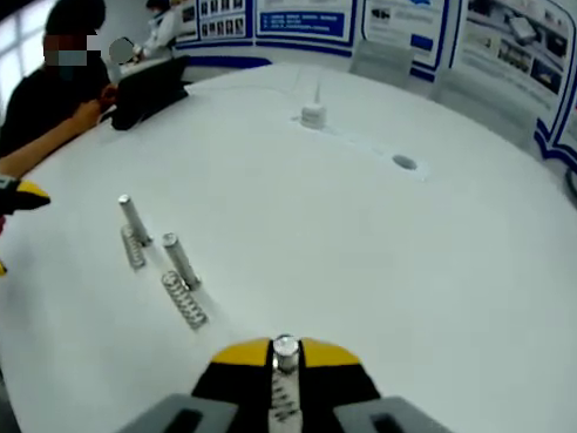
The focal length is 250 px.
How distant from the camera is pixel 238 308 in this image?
0.579 feet

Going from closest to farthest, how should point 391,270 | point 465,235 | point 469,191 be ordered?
point 391,270 < point 465,235 < point 469,191

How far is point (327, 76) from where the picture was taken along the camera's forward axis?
2.497 ft

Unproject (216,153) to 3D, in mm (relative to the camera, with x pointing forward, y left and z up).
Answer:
(340, 105, 93)

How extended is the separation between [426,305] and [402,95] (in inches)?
28.99

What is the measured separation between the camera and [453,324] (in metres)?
0.162

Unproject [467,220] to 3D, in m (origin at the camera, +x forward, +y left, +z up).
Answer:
(0.258, -0.231, -0.003)

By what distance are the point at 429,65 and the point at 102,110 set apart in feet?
6.655

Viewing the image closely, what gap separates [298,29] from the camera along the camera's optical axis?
190.3 cm

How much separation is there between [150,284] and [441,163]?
445 mm

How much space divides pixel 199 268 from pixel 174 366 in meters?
0.088

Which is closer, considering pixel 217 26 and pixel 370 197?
pixel 370 197

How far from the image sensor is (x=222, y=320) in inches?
6.60

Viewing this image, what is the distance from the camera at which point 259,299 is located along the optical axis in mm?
183

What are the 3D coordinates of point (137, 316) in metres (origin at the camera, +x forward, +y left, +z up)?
(0.162, 0.123, -0.081)

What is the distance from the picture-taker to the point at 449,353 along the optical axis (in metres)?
0.144

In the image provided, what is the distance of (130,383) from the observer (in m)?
0.121

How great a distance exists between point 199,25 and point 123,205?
3835mm

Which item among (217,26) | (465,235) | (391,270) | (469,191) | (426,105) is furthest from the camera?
(217,26)

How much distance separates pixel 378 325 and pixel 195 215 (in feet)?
0.669

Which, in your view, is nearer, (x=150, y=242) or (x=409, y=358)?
(x=409, y=358)

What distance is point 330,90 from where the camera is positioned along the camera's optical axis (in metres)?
0.607

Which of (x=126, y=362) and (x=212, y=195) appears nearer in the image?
(x=126, y=362)
